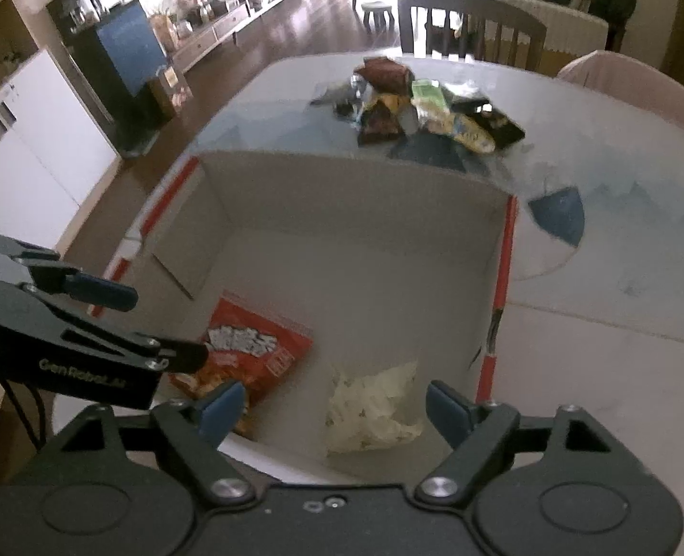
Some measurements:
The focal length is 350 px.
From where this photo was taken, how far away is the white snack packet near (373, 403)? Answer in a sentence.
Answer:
Measured from the camera, the white snack packet near (373, 403) is 8.8 inches away.
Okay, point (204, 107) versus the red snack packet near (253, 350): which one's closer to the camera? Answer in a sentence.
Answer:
Between point (204, 107) and the red snack packet near (253, 350), the one that comes first in depth is the red snack packet near (253, 350).
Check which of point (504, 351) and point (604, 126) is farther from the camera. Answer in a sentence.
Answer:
As for point (504, 351) and point (604, 126), the farther away is point (604, 126).
